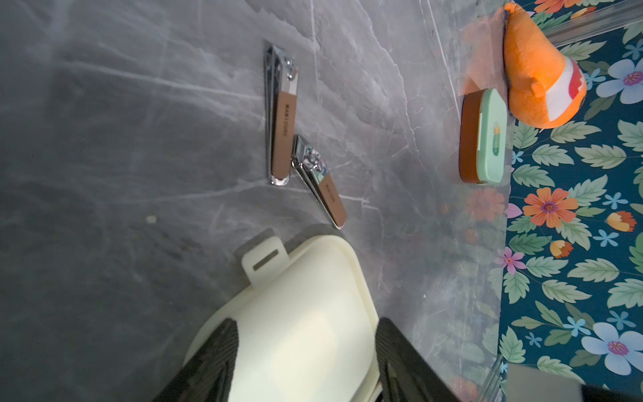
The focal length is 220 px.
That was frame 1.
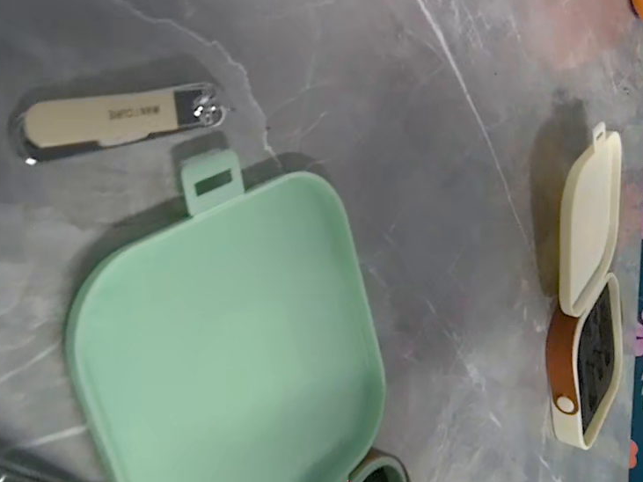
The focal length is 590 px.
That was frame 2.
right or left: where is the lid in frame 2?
left
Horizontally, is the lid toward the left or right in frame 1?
right
